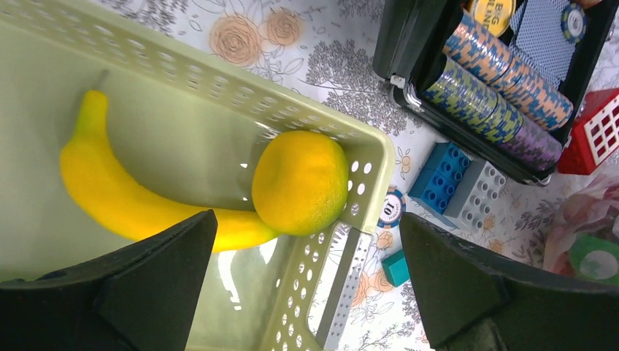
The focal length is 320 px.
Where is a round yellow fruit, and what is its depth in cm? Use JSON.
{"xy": [299, 186], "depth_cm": 19.3}
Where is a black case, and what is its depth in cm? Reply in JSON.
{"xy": [420, 22], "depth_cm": 16.4}
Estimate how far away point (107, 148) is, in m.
0.20
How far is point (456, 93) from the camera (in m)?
0.27
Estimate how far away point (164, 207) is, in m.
0.21
